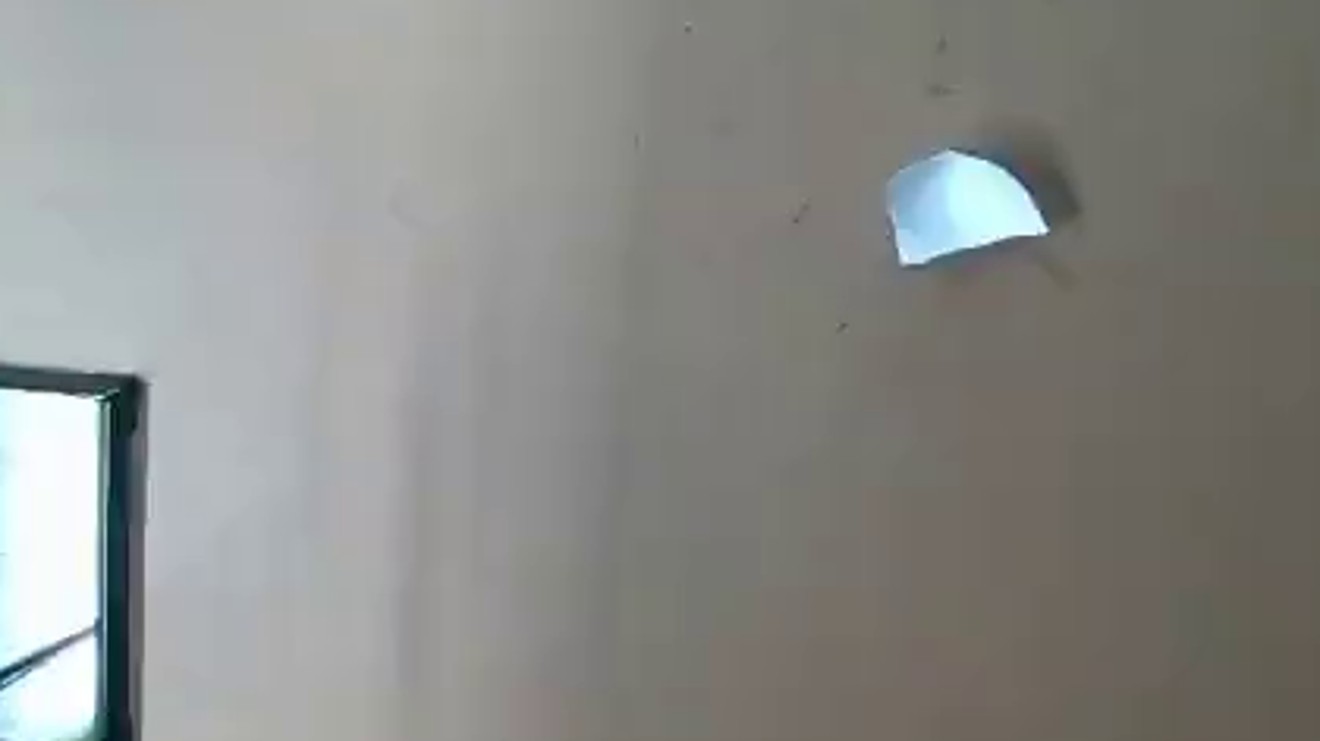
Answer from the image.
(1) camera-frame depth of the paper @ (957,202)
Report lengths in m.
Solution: 0.567 m
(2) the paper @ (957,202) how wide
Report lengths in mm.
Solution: 62 mm
